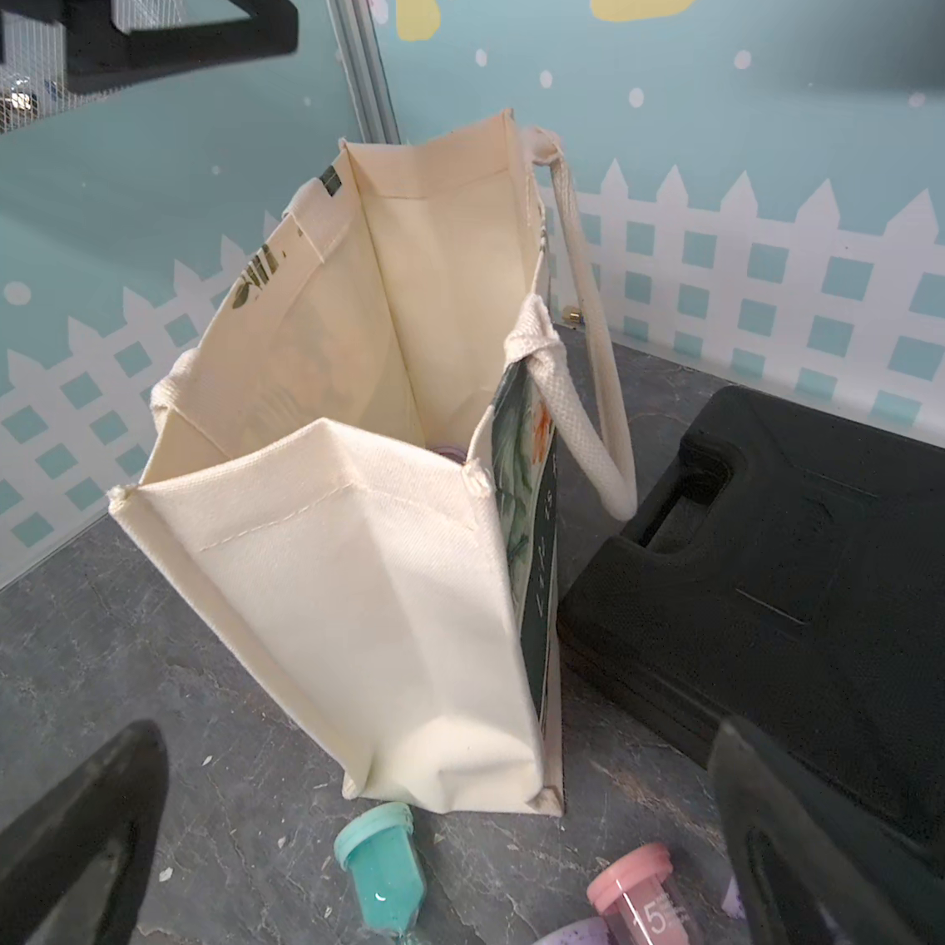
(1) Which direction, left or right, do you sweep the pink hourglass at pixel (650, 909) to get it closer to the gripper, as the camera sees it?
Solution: left
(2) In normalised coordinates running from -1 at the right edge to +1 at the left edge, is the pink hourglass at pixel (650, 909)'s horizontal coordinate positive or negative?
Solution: negative
